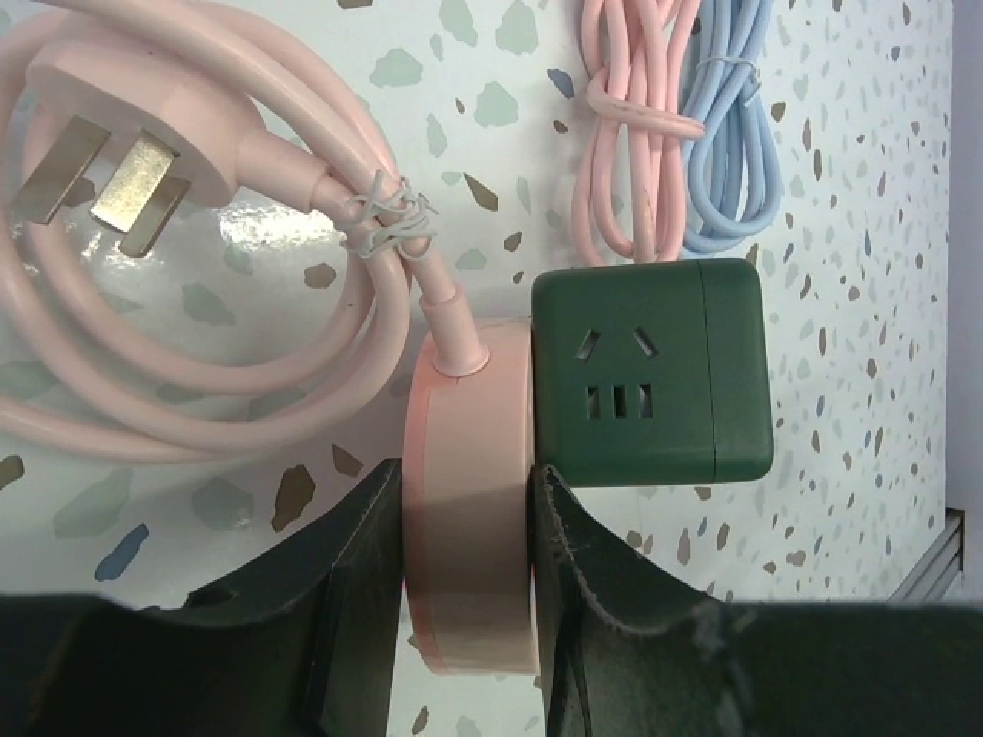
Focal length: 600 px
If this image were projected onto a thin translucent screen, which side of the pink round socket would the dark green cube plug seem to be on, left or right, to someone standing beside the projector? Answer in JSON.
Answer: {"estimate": "right"}
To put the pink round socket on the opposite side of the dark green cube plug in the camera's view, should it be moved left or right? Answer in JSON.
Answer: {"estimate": "right"}
